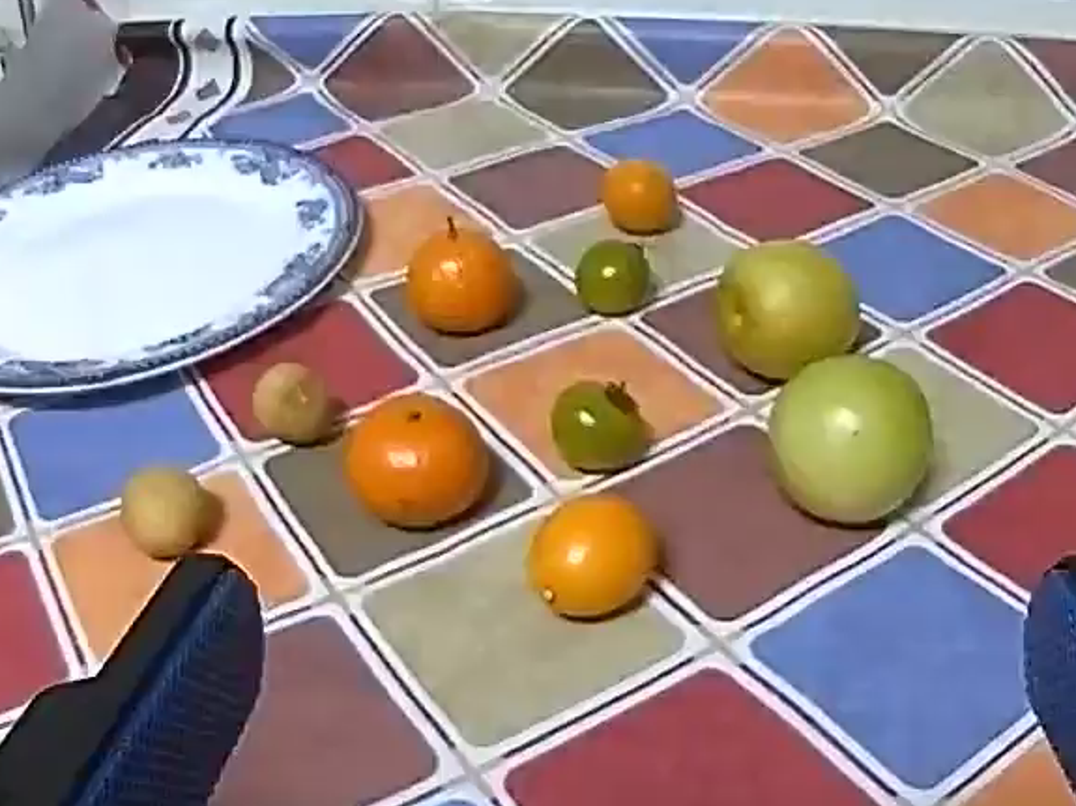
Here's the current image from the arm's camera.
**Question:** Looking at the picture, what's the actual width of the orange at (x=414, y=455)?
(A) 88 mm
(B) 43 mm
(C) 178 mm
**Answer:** (B) 43 mm

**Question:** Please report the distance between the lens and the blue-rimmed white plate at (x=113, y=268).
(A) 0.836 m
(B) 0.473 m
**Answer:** (B) 0.473 m

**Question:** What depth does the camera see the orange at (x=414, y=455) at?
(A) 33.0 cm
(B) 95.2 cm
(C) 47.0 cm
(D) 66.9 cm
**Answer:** (A) 33.0 cm

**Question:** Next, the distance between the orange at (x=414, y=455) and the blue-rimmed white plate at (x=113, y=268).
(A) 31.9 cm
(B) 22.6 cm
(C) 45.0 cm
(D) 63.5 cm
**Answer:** (B) 22.6 cm

